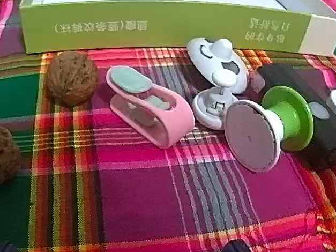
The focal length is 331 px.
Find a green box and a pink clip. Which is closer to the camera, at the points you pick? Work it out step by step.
Green box: pixel (174, 25), depth ≈ 19.9 cm
Pink clip: pixel (150, 106), depth ≈ 14.5 cm
Compare the depths: 14.5 < 19.9
Closer to the camera: pink clip
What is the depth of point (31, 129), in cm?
16.5
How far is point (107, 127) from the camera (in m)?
0.166
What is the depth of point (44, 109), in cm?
17.6
